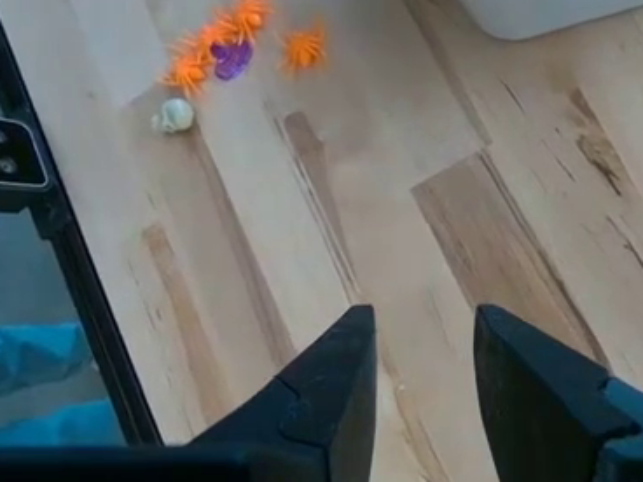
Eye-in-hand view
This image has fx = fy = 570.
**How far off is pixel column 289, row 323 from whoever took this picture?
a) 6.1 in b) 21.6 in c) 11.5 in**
c)

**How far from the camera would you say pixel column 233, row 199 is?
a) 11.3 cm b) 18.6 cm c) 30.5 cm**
c)

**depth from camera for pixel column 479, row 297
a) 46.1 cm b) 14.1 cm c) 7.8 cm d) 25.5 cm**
d)

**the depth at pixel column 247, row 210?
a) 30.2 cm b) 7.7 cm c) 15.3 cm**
a)

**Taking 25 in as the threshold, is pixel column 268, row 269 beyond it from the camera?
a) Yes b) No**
b)

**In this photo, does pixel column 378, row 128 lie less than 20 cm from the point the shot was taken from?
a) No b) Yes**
a)

